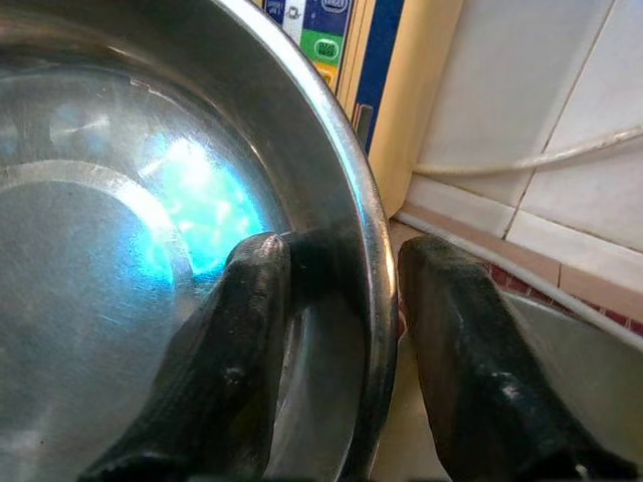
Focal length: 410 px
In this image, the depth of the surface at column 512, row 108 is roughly 385 mm.
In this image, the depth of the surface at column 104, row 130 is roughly 113 mm.
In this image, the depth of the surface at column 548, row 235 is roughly 402 mm.
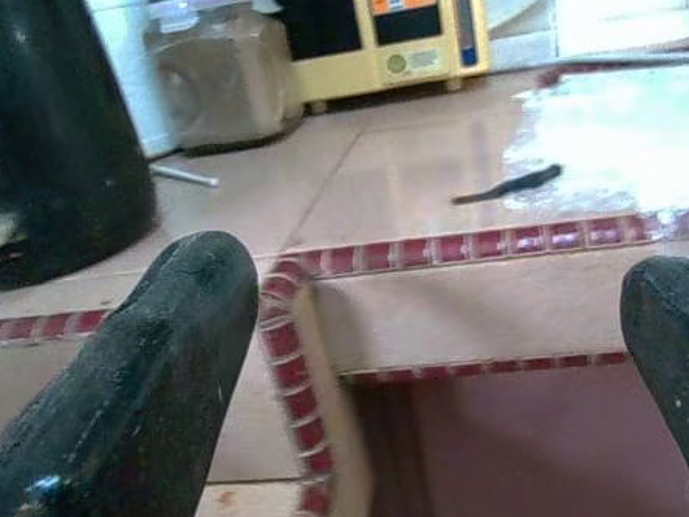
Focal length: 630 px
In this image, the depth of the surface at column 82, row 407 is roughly 64 mm.
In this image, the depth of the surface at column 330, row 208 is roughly 429 mm.
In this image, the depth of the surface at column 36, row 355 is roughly 352 mm.
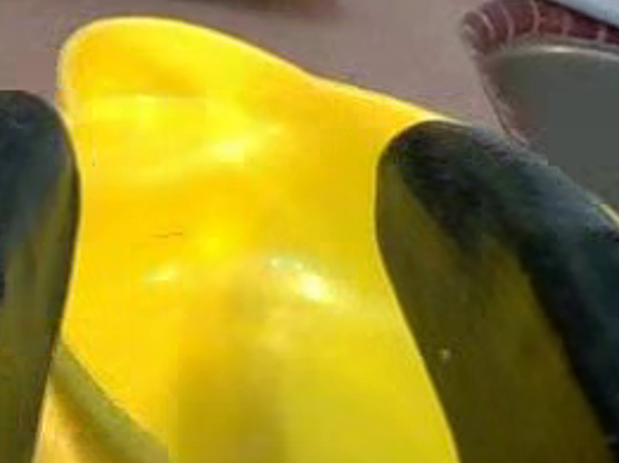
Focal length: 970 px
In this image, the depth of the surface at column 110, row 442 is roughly 107 mm.
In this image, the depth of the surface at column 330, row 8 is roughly 364 mm.
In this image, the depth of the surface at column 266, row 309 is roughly 190 mm.
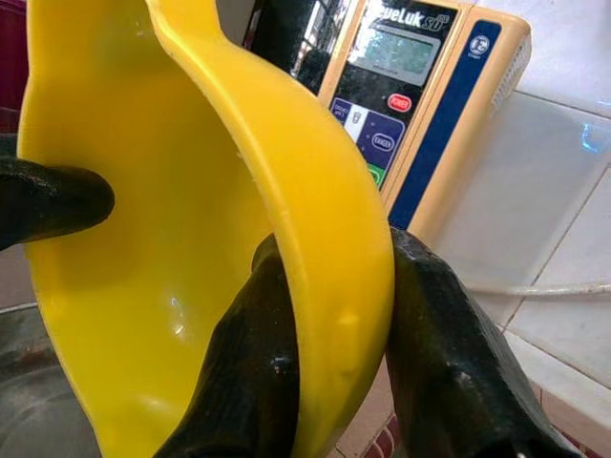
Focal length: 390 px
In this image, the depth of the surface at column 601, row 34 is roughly 381 mm.
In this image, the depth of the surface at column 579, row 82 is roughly 390 mm.
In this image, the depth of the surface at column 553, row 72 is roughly 400 mm.
